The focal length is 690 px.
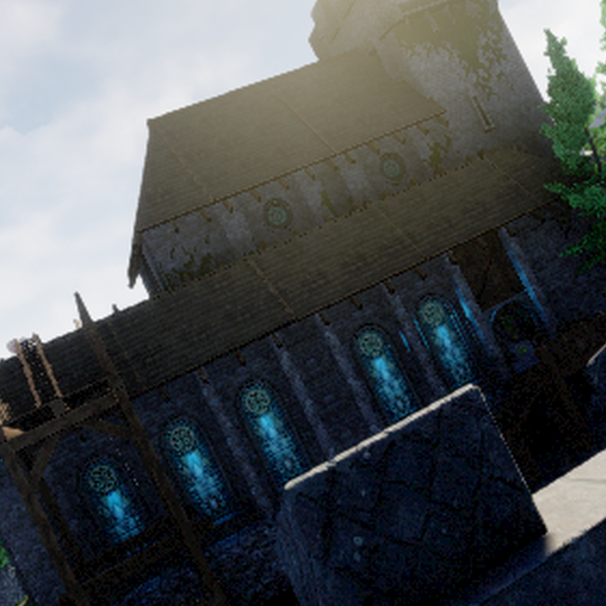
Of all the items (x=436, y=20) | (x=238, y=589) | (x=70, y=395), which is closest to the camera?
(x=70, y=395)

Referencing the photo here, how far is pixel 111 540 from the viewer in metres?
22.8

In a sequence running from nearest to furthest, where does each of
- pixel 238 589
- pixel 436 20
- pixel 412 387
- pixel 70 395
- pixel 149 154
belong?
pixel 70 395
pixel 238 589
pixel 412 387
pixel 149 154
pixel 436 20

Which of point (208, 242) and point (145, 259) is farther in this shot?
point (145, 259)

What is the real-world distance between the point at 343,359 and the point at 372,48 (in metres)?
17.5

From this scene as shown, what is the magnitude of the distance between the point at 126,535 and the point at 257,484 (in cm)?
478

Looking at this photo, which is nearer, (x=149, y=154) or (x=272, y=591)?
(x=272, y=591)

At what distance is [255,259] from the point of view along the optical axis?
27.5 metres

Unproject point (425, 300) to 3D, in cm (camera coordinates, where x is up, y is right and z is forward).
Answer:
(2, 490, 2774)

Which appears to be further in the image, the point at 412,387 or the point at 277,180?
the point at 277,180

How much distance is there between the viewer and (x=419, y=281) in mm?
27757

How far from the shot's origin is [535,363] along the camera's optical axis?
29.2 metres

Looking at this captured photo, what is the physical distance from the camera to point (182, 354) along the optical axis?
80.4 ft

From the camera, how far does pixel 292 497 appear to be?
3.70m

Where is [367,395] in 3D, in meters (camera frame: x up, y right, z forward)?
(-3.59, 2.45, 26.18)

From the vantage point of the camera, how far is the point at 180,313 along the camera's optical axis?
25.8 metres

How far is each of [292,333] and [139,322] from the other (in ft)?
18.7

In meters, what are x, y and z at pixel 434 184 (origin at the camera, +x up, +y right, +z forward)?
(5.06, 5.68, 30.40)

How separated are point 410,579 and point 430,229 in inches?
1007

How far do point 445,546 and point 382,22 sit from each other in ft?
108

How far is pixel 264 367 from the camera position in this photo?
25.3 metres

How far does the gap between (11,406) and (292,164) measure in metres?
15.1

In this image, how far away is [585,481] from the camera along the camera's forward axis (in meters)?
4.58
